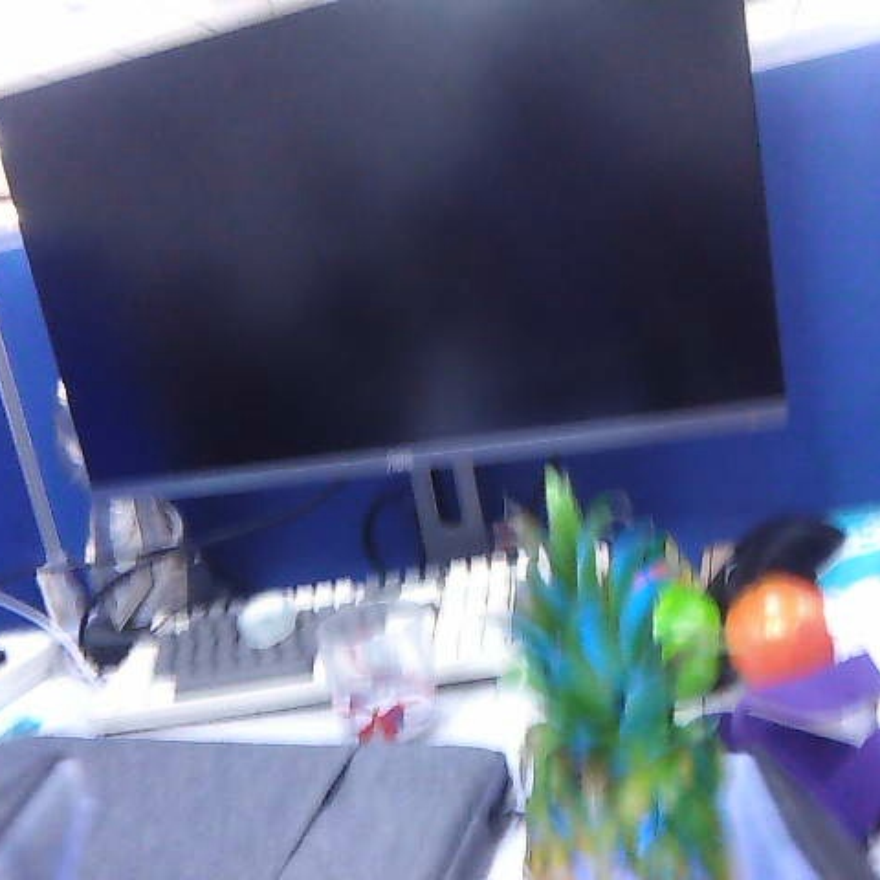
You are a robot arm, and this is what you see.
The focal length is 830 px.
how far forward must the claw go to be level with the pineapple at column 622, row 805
13.0 cm
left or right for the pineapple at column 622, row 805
Right
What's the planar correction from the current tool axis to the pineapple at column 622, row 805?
5.7 cm to the right; 19.3 cm down
